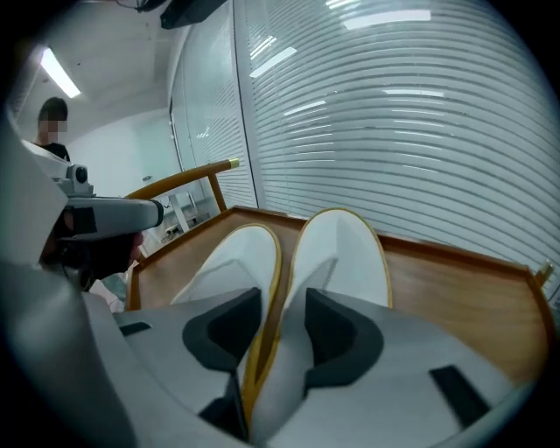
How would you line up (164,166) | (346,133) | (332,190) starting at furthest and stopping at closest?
(164,166), (332,190), (346,133)

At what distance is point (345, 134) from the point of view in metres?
0.245

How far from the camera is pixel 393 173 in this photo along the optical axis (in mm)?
213

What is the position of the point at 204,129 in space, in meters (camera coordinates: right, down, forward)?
(-0.538, -0.655, 0.707)

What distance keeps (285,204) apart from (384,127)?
0.375m

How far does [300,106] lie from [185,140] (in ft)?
5.483

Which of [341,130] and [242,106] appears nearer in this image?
[341,130]

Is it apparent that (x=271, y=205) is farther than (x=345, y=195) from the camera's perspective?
Yes

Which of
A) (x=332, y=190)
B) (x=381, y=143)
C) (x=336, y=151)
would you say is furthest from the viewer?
(x=332, y=190)

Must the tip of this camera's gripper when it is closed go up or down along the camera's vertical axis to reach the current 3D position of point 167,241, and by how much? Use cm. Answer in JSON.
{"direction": "down", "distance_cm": 19.7}

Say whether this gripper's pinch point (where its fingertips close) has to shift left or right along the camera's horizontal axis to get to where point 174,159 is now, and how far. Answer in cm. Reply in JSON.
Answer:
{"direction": "left", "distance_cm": 235.4}

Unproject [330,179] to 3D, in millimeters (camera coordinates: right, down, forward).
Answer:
(123, -117, 323)

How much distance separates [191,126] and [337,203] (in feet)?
4.609

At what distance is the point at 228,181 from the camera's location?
0.713m

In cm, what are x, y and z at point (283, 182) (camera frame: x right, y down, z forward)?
(0.0, -14.6, 44.2)

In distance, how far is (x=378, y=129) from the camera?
195mm

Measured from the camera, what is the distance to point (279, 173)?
1.429ft

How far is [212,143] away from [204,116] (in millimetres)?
219

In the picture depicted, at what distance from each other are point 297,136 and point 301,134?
0.016 m

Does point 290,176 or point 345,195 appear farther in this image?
point 290,176

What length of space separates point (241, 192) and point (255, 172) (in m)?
0.176

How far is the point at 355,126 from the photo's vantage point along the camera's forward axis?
221 millimetres

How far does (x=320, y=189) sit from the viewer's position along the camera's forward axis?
357 millimetres

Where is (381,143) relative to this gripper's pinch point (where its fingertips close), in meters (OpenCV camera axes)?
(0.204, -0.218, 0.098)

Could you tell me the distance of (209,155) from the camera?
787 mm

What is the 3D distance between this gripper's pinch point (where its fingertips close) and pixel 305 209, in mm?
350

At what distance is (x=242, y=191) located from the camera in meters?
0.637
